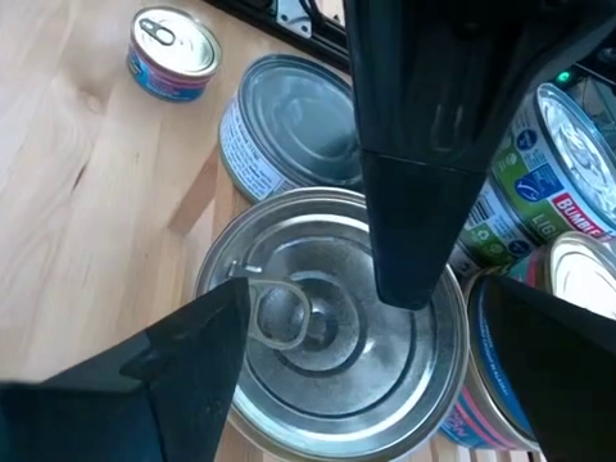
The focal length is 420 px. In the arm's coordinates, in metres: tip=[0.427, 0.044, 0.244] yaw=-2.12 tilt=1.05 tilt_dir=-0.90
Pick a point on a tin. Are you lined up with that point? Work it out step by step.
Tin: at (175, 53)
Where the gripper would land if lowered vertically: (150, 430)
Gap right in the image ≈ -0.060 m (measured in the arm's xy plane; from this camera angle, the point appears right of the landing spot)
Gap up in the image ≈ 0.316 m
Image right, in the arm's axes = (cos(yaw), sin(yaw)) = (cos(-2.12), sin(-2.12)) = (-0.522, -0.853)
Image up, in the arm's axes = (-sin(yaw), cos(yaw)) = (0.853, -0.522)
Move = gap right * image right + gap up * image up = -0.060 * (-0.522, -0.853) + 0.316 * (0.853, -0.522) = (0.301, -0.114) m
New position = tip + move = (0.427, 0.044) + (0.301, -0.114) = (0.728, -0.070) m
Length of the move = sqrt(0.301^2 + (-0.114)^2) = 0.322 m
Lined up (within 0.02 m)? 0.322 >= 0.02, so no
